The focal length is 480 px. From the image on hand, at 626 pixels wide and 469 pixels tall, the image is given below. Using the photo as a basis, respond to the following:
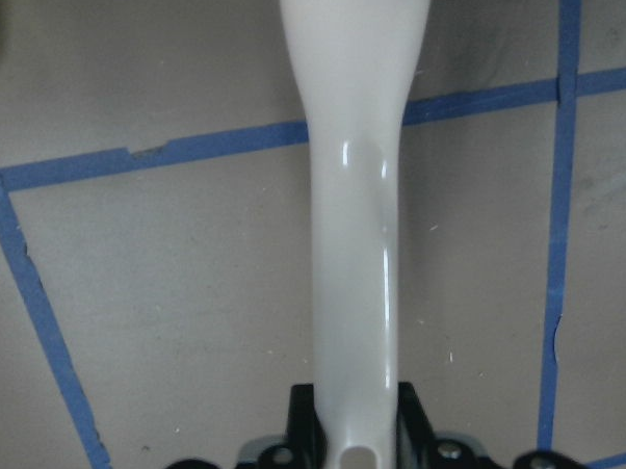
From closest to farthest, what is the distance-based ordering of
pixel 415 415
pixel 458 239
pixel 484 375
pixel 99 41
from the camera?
1. pixel 415 415
2. pixel 99 41
3. pixel 458 239
4. pixel 484 375

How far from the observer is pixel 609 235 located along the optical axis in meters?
0.244

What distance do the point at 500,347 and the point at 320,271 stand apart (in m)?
0.156

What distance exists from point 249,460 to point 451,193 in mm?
151

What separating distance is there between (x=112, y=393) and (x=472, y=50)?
0.733 ft

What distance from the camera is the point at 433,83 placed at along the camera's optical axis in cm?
20.2

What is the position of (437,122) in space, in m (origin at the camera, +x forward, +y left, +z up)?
(0.208, -0.053, 0.048)

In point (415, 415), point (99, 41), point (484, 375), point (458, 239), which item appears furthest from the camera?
point (484, 375)

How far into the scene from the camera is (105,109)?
0.609 ft

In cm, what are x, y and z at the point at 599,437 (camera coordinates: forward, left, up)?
(29.5, -17.7, -12.6)

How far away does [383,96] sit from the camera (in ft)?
0.459

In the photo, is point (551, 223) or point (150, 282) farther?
point (551, 223)

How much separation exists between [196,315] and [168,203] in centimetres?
5.5

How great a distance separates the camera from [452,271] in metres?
0.236

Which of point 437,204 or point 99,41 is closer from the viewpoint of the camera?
point 99,41

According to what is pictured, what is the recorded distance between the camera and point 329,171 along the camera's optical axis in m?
0.143

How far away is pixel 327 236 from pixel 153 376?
5.32 inches

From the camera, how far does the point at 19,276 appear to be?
202 millimetres

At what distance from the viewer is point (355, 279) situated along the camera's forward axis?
142mm

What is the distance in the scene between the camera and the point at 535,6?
19.8cm

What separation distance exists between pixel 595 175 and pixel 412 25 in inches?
5.59

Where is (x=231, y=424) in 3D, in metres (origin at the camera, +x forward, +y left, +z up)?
(0.246, 0.042, -0.098)

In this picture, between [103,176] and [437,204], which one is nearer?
[103,176]
